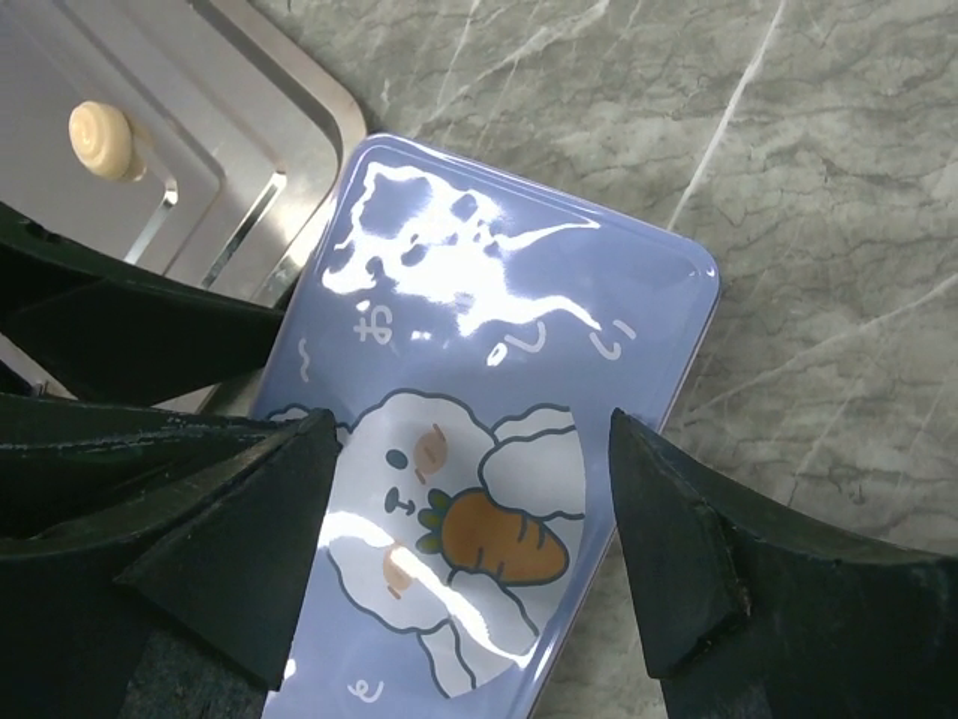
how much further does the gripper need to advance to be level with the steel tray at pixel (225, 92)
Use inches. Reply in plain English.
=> The axial distance from the jaws to the steel tray at pixel (225, 92) is 7.1 in.
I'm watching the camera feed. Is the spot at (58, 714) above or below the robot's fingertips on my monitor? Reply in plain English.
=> In the photo, the spot at (58, 714) is below the robot's fingertips.
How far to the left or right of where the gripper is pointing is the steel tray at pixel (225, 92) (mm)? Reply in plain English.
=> The side offset from the fingertips to the steel tray at pixel (225, 92) works out to 118 mm left.
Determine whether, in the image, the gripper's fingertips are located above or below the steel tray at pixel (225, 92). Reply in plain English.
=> In the image, the gripper's fingertips are below the steel tray at pixel (225, 92).
